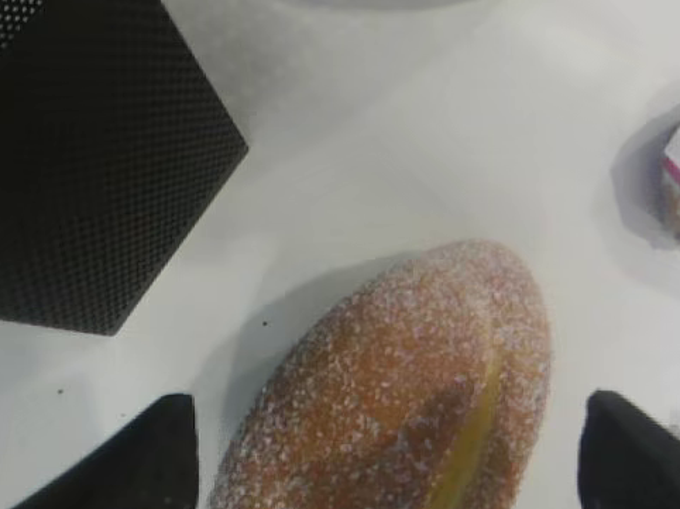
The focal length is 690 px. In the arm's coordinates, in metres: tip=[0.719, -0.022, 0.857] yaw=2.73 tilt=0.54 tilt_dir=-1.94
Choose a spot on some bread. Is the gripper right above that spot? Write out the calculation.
Bread: at (370, 473)
Where the gripper would land: (389, 432)
Offset right in the picture ≈ -0.004 m
Offset up in the picture ≈ -0.008 m
Picture right, in the arm's axes = (cos(yaw), sin(yaw)) = (cos(2.73), sin(2.73)) = (-0.916, 0.400)
Picture up, in the arm's axes = (-sin(yaw), cos(yaw)) = (-0.400, -0.916)
Move = offset right × picture right + offset up × picture up = -0.004 × (-0.916, 0.400) + (-0.008) × (-0.400, -0.916) = (0.007, 0.006) m
New position = tip + move = (0.719, -0.022) + (0.007, 0.006) = (0.726, -0.016) m
Length of the move = √(0.007² + 0.006²) = 0.009 m
Lined up (within 0.02 m)? 0.009 < 0.02, so yes
